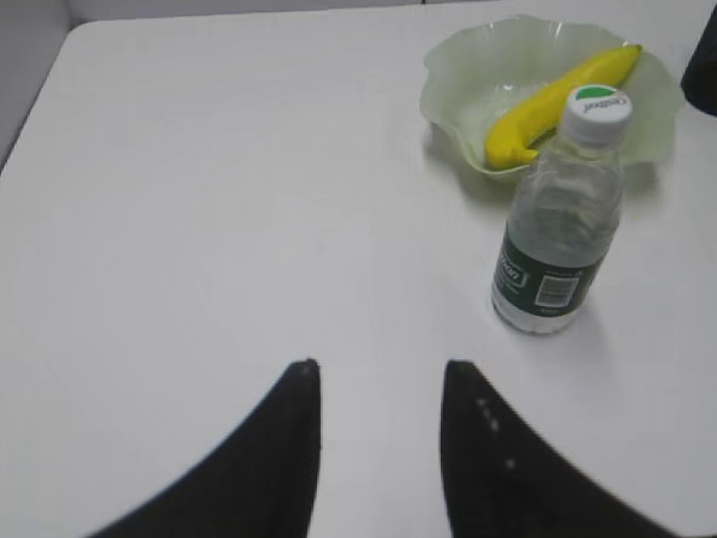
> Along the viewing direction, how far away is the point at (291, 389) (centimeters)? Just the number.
10.3
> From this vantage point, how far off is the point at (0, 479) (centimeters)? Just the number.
34.9
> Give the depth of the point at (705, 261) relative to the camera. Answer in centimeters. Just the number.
42.5
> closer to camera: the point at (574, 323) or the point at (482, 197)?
point at (574, 323)
